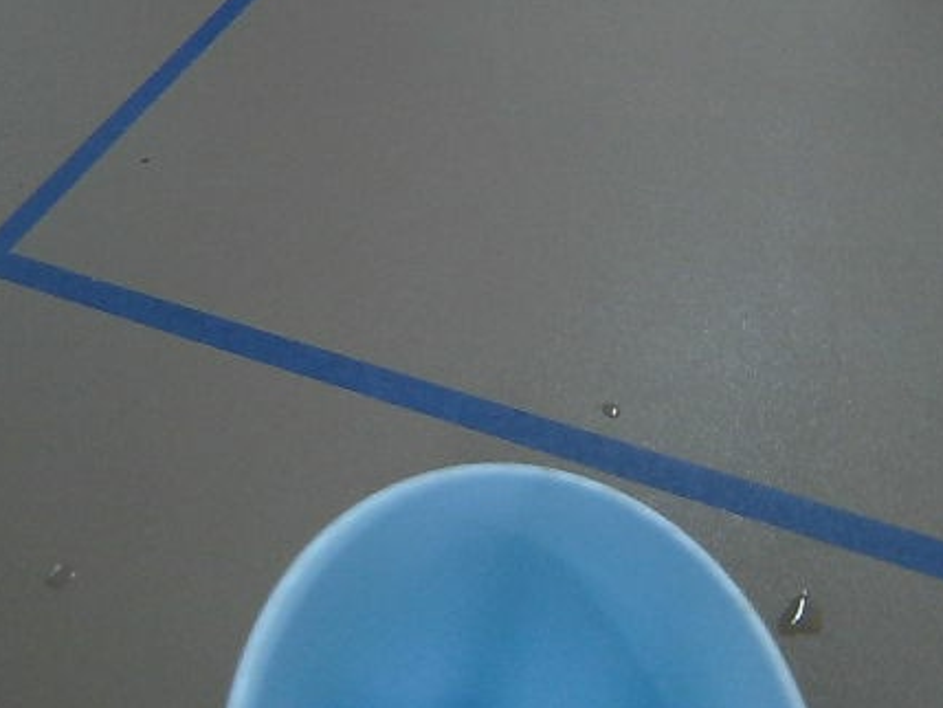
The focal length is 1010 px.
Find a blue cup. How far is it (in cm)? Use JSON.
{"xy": [504, 645], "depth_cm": 16.3}
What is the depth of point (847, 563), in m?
0.229
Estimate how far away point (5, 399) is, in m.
0.272
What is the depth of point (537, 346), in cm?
27.5
